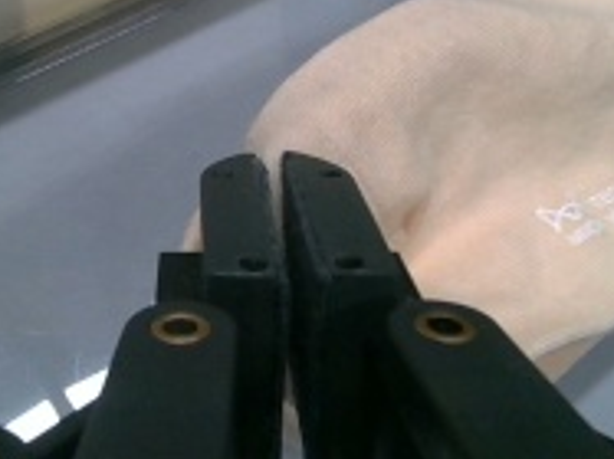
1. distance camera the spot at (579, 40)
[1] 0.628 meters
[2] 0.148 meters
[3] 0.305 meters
2
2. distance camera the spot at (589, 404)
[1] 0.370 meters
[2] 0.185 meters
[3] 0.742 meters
2
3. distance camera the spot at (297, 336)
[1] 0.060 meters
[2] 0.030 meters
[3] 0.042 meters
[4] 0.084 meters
4
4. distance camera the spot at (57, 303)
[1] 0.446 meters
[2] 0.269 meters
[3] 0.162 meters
3
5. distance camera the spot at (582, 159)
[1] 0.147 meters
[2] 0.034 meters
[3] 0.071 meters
1
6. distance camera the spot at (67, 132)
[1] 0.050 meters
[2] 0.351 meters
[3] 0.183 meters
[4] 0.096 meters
3
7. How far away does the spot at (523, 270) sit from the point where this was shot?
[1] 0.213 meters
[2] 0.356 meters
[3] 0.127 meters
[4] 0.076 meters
3
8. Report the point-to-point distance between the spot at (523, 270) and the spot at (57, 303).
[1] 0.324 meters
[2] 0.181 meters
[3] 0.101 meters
3
